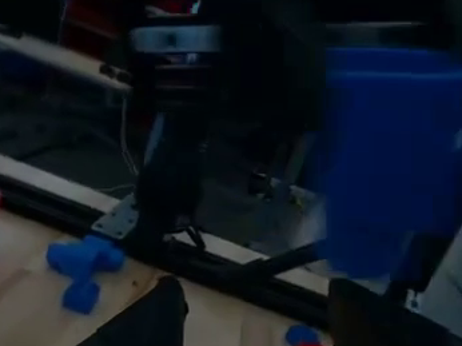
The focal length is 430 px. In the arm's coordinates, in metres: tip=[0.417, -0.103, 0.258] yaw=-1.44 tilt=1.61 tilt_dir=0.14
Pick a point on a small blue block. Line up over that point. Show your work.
Small blue block: pixel (80, 295)
Spot straight below the gripper: (261, 300)
Error right in the picture ~ -0.095 m
Error up in the picture ~ 0.333 m
Picture right, in the arm's axes = (cos(yaw), sin(yaw)) = (cos(-1.44), sin(-1.44)) = (0.130, -0.991)
Picture up, in the arm's axes = (-sin(yaw), cos(yaw)) = (0.991, 0.130)
Move = error right * picture right + error up * picture up = -0.095 * (0.130, -0.991) + 0.333 * (0.991, 0.130) = (0.318, 0.137) m
New position = tip + move = (0.417, -0.103) + (0.318, 0.137) = (0.735, 0.034) m
Length of the move = sqrt(0.318**2 + 0.137**2) = 0.346 m
Lined up to begin with (within 0.02 m)? 0.346 >= 0.02, so no
